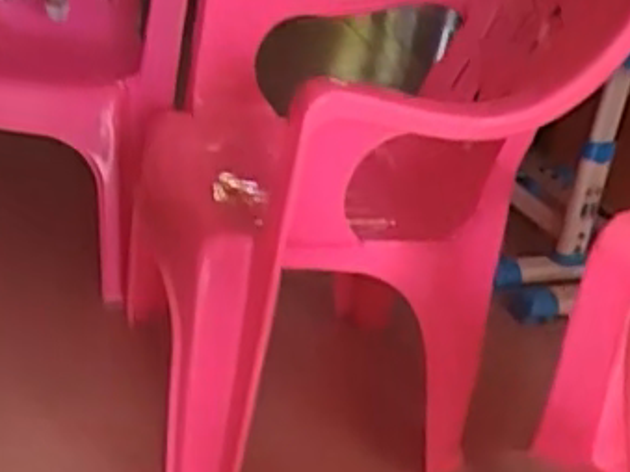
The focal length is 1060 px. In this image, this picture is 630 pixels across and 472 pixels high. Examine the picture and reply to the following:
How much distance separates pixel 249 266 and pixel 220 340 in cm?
9.5

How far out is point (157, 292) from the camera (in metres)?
1.440

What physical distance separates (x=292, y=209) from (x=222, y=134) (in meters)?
0.301

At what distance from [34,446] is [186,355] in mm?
283

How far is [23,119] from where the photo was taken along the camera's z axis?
4.715 ft

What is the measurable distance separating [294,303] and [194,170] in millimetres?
277

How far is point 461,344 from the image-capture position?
1.133 m

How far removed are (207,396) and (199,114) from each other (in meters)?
0.382

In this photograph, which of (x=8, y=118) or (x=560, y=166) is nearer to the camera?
(x=8, y=118)

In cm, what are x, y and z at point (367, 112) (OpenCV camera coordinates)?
(4.6, -11.1, 95.1)

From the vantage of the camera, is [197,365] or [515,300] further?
[515,300]

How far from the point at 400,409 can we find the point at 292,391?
13.4 cm

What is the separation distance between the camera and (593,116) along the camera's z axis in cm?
170.0

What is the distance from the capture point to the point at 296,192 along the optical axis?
1.023 meters

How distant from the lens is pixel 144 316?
4.777ft

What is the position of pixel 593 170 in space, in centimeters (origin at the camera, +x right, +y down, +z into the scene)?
(43.4, -10.3, 166.7)

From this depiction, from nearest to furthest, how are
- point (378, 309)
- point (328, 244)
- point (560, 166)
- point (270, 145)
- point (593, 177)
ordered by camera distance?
1. point (328, 244)
2. point (270, 145)
3. point (378, 309)
4. point (593, 177)
5. point (560, 166)

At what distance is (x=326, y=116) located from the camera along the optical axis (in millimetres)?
954

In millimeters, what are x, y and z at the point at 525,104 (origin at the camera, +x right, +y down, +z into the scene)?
(199, -125, 1013)

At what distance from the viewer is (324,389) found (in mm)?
1327

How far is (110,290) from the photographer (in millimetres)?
1523

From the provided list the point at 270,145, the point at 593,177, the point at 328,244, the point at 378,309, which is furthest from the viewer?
the point at 593,177
